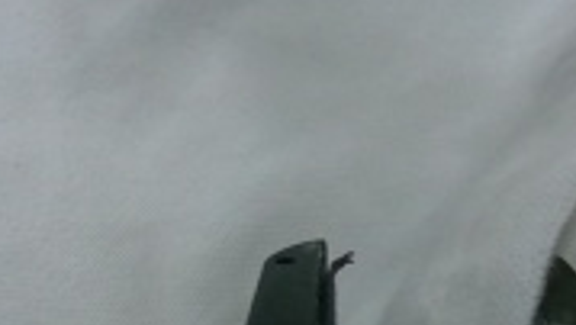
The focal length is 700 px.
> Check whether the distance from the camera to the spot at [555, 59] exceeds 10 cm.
Yes
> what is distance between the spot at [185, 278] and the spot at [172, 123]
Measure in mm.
Around 43 mm, point to point.
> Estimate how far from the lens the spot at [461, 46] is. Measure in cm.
It's about 17.1 cm away.
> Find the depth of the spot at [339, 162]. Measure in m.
Approximately 0.161 m.
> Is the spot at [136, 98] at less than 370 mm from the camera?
Yes
